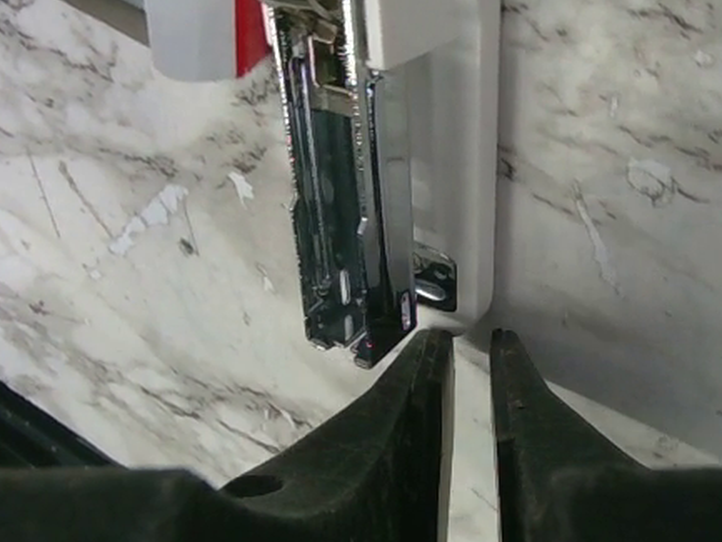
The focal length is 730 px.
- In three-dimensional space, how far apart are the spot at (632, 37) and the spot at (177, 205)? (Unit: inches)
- Around 5.3 inches.
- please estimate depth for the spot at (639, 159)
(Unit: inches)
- Around 4.3 inches.
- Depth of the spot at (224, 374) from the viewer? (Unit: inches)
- Around 9.2 inches.
